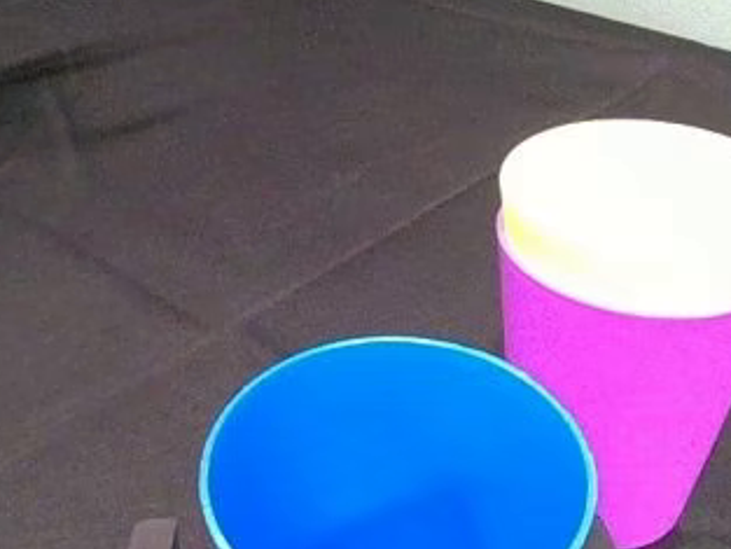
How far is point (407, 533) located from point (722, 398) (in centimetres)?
7.4

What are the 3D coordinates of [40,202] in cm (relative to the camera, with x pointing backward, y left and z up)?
(-38.1, 13.7, 3.1)

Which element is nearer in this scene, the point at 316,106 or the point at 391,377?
the point at 391,377

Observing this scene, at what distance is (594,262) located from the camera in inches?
7.15

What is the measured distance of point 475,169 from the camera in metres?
0.400

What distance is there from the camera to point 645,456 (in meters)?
0.210

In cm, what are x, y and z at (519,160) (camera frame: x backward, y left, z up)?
(-21.0, -3.4, 2.6)

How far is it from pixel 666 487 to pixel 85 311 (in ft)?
0.652

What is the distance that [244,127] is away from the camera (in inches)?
17.22

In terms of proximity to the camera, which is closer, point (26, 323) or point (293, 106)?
point (26, 323)

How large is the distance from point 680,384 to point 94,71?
15.61 inches

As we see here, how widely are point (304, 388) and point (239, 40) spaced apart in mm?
395

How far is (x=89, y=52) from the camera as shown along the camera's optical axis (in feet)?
1.699

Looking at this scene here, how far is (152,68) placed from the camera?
497mm

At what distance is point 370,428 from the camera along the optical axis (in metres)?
0.186

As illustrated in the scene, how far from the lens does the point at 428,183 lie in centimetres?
39.1

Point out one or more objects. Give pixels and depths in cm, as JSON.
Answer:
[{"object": "purple cup", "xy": [638, 398], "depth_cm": 19.7}, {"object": "blue cup", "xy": [395, 531], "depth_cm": 20.0}]

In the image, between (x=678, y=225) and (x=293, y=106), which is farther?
(x=293, y=106)
